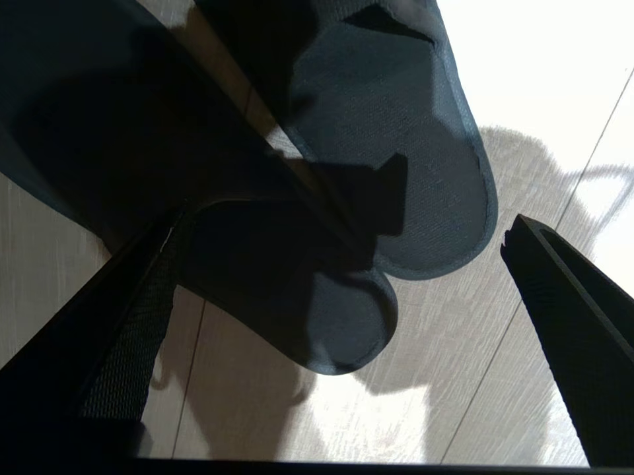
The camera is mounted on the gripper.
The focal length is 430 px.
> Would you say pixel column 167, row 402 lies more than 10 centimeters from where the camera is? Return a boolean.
true
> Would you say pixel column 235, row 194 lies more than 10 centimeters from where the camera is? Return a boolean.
true
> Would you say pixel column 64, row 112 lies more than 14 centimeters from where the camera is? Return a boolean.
true
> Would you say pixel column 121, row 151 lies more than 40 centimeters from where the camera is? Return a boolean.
false
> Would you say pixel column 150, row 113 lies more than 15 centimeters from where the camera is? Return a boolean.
true
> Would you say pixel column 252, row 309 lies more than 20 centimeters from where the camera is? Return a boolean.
true
